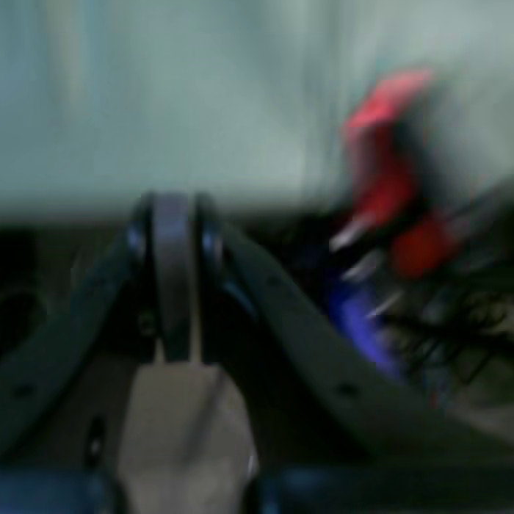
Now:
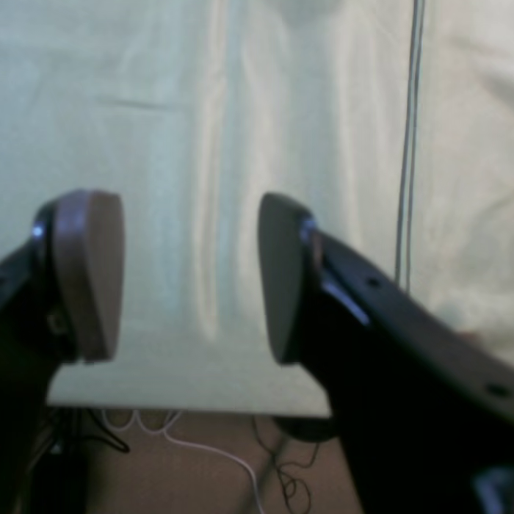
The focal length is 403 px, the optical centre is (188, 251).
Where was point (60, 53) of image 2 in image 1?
out of view
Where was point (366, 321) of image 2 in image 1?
on the gripper
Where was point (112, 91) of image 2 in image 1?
out of view
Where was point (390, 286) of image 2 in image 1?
on the gripper
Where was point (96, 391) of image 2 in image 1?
out of view
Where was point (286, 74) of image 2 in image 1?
out of view
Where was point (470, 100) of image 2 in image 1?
out of view
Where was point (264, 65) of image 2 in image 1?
out of view
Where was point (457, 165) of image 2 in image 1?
out of view
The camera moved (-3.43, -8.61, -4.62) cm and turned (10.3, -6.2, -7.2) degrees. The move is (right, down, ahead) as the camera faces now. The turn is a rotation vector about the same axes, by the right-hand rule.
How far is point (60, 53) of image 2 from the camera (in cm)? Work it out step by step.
In image 1: out of view, so can't triangulate
Estimated depth ~ 24.9 cm
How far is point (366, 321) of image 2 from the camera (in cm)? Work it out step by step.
In image 1: it moves with the camera, so can't triangulate
Estimated depth ~ 7.2 cm
